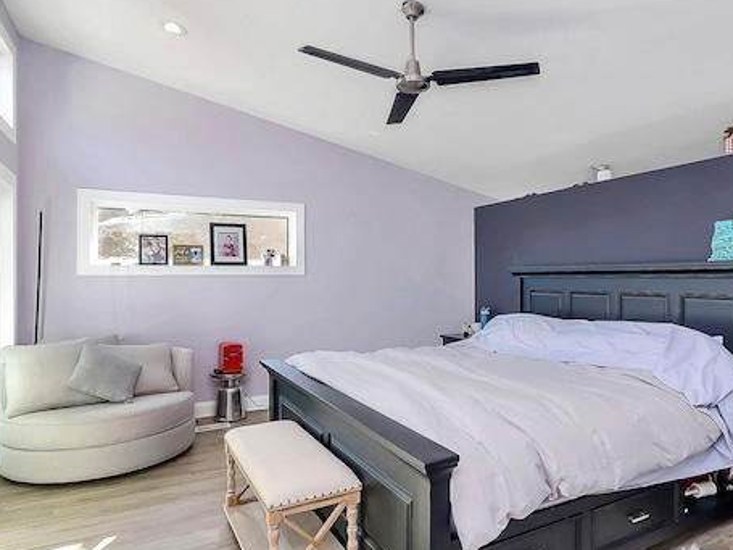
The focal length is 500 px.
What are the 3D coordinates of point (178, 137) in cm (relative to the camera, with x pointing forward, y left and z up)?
(506, 177, 130)

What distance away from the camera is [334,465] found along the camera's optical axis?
2222 mm

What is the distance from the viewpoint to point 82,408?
377cm

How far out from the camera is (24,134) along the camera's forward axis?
462 centimetres

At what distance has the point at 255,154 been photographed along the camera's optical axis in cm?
531

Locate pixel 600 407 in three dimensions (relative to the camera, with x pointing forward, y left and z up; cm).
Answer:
(214, -104, -59)

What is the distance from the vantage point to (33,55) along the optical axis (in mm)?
4653

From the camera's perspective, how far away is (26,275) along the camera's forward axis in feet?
15.1

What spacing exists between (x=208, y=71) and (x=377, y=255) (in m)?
2.49

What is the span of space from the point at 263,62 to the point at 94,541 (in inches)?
132

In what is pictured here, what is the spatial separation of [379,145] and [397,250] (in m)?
1.23

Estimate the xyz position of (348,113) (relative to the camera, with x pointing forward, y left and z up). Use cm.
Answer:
(469, 15, 148)

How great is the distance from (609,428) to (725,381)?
2.81 ft

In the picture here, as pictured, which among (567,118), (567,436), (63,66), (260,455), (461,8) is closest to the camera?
(567,436)

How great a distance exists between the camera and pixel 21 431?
3.54 meters

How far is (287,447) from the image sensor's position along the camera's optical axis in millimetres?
2414

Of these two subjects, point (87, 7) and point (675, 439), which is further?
point (87, 7)

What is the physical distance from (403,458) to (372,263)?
13.4ft

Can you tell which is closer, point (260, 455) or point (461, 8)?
point (260, 455)

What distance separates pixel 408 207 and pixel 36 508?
4282 mm

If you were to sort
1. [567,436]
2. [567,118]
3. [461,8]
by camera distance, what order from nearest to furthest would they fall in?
[567,436]
[461,8]
[567,118]

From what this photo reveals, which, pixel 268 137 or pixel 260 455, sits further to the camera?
pixel 268 137

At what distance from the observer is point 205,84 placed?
4.82 meters
